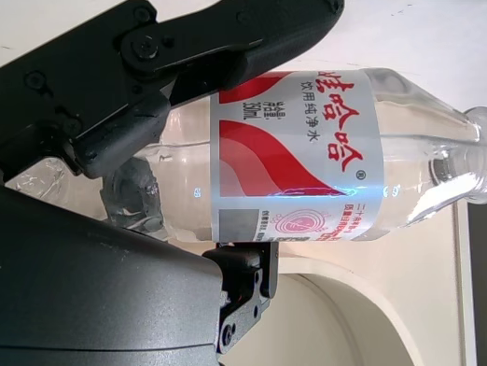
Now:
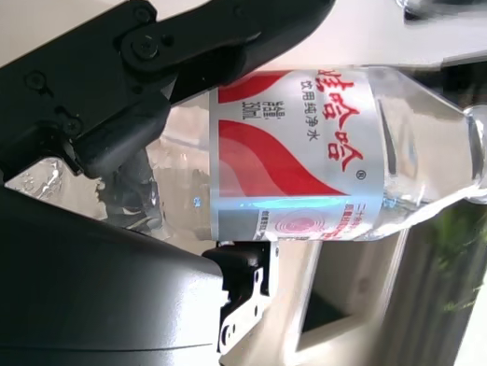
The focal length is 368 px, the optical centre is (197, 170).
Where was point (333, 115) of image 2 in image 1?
moved
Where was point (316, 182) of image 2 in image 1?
moved
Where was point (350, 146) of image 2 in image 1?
moved
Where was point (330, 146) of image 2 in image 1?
moved
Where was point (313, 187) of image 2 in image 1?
moved
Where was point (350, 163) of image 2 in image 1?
moved
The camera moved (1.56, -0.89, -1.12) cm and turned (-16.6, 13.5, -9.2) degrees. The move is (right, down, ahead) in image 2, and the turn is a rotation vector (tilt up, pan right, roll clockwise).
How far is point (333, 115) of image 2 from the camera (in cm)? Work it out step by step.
In image 1: it moved, so can't triangulate
Estimated depth ≈ 10.3 cm
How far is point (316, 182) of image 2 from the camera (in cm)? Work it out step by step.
In image 1: it moved, so can't triangulate
Estimated depth ≈ 10.0 cm
